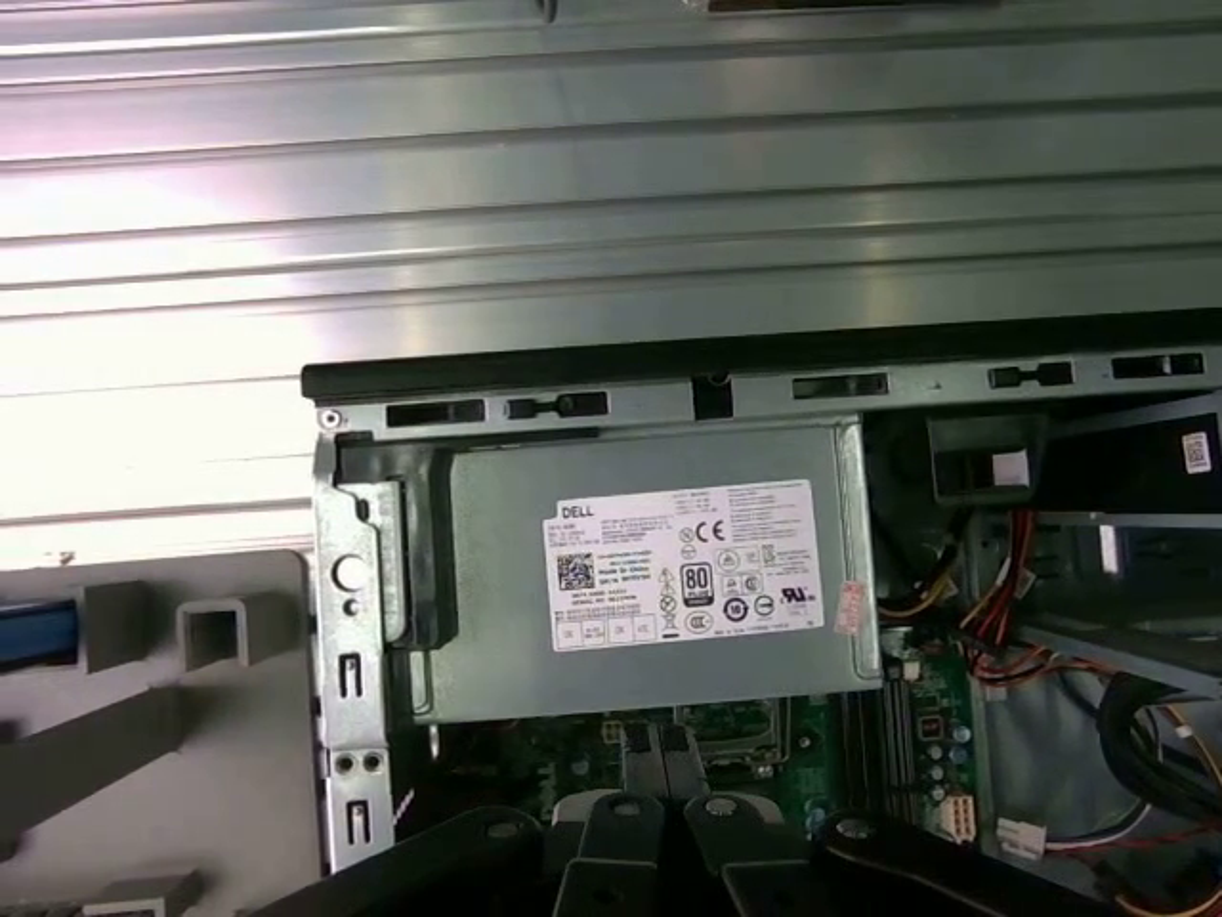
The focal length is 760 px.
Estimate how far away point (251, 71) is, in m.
0.383
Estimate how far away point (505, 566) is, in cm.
21.3
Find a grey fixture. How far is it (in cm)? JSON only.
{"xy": [230, 767], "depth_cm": 35.8}
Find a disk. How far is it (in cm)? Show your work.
Location: (37, 633)
Edge pixels: (34, 604), (42, 664)
Apparent size = sqrt((42 - 34)^2 + (664 - 604)^2) = 61 px
Real size: about 2.5 cm
Distance = focal length * real size / apparent size = 760 * 2.5 / 61 = 31.1 cm
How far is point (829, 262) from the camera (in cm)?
38.3
